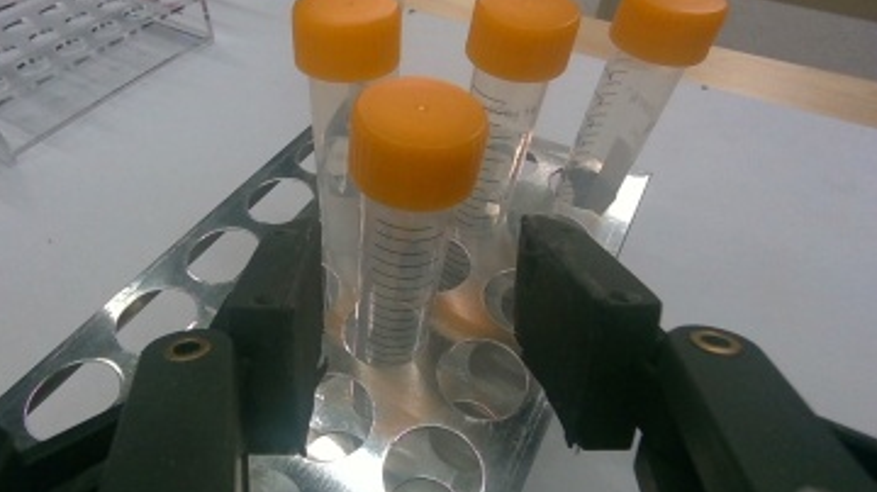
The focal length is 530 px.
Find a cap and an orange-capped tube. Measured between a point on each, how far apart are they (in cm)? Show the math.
Cap: at (344, 15), depth ≈ 9.7 cm
Orange-capped tube: at (420, 118), depth ≈ 7.8 cm
Gap in the image plane ≈ 2.7 cm
Depth gap = 9.7 - 7.8 = 1.9 cm
Distance = sqrt(gap in the image plane^2 + depth gap^2) = sqrt(2.7^2 + 1.9^2) = 3.3 cm
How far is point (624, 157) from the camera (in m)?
0.135
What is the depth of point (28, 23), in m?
0.258
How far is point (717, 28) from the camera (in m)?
0.108
